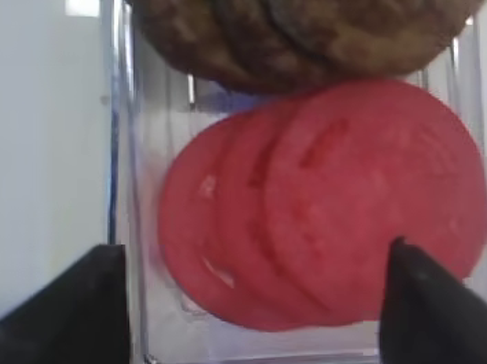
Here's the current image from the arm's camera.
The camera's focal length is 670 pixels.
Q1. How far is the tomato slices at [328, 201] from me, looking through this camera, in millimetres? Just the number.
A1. 232

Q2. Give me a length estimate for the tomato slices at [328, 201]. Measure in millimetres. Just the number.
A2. 118

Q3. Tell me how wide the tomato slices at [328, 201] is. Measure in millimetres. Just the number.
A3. 82

